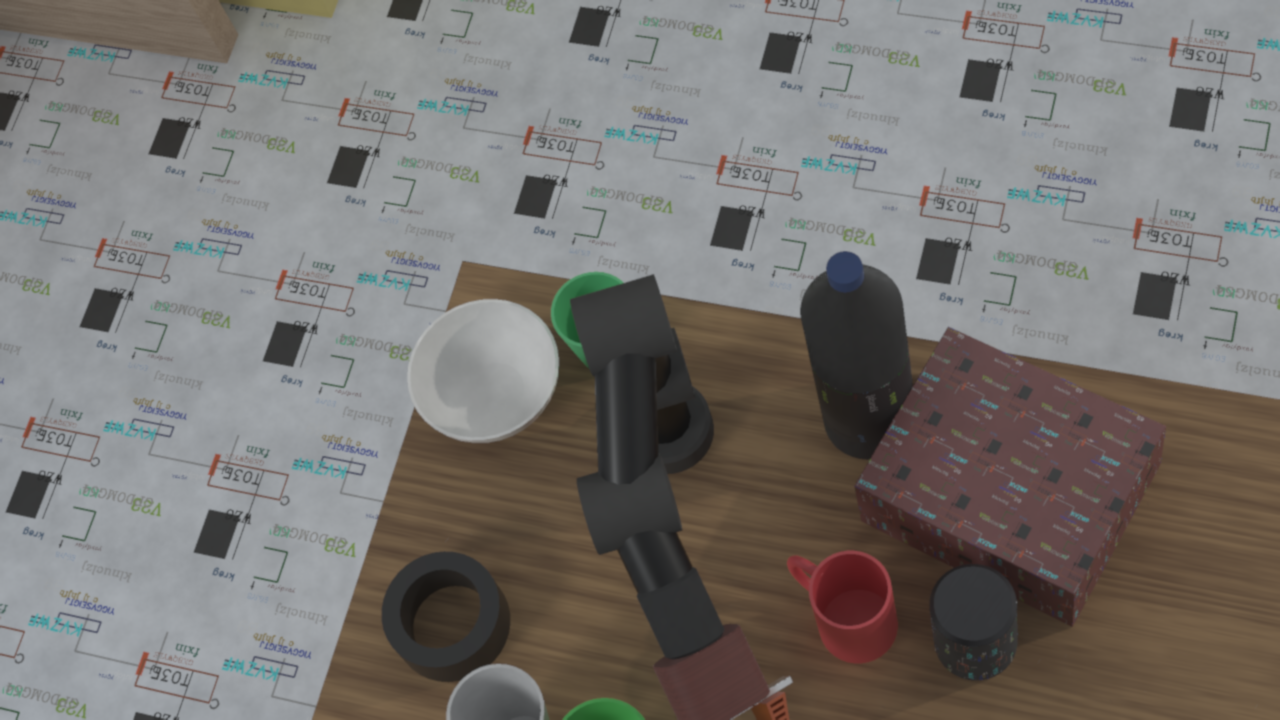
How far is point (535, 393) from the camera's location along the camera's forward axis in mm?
2094

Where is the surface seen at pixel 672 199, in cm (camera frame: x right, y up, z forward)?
(4.5, 22.1, 294.7)

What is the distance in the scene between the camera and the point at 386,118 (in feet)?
10.105

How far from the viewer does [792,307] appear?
2.848 meters

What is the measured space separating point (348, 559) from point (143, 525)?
295 mm

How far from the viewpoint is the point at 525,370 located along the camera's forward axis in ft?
6.922

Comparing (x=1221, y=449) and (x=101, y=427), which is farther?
(x=101, y=427)

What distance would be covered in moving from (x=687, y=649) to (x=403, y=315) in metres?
1.261

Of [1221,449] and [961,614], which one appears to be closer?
[961,614]

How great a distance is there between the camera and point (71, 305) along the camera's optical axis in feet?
9.954

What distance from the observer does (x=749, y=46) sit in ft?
9.944

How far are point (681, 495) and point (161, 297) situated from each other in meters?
1.232

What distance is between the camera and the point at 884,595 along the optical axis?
1.936 meters

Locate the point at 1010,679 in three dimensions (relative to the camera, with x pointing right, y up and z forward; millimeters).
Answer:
(330, -284, 1908)

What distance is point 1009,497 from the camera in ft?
6.175

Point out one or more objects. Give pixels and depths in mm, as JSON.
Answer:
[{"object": "box", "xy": [1010, 473], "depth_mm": 1891}]

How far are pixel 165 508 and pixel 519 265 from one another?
22.76 inches

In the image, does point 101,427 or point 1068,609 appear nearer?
point 1068,609
